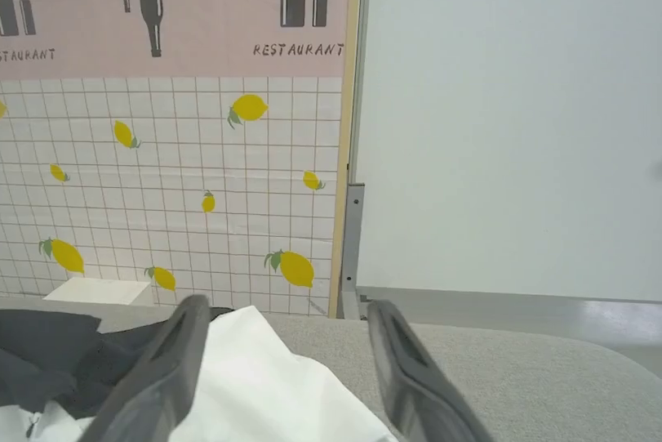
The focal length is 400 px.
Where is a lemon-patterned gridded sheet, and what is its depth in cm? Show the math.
Position in the image: (152, 180)
Opposite edges: (84, 79), (84, 275)
Size in the image = 275 - 79 = 196 px
True size ≈ 47.3 cm
Depth = focal length * true size / size in the image = 400 * 47.3 / 196 = 96.5 cm
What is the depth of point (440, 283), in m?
1.118
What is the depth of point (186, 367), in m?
0.090
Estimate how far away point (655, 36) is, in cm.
81.2
